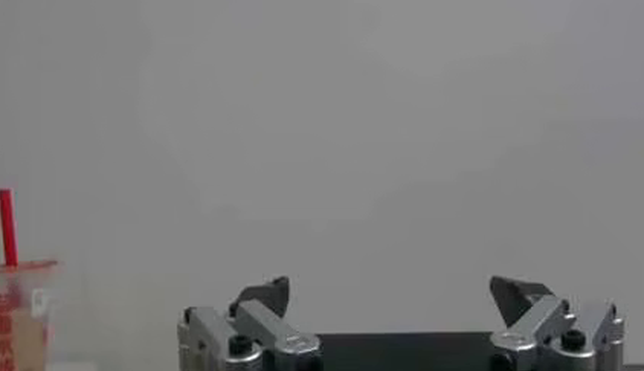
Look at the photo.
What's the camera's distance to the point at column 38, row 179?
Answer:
Its depth is about 72.1 centimeters.
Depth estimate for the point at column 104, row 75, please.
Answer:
I'd estimate 70.4 centimeters.
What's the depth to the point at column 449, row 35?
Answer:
It's 62.8 centimeters away.
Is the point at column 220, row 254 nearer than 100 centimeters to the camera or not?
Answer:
yes
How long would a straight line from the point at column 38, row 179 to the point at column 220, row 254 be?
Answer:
27.7 centimeters
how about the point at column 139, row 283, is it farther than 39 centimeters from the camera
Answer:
yes
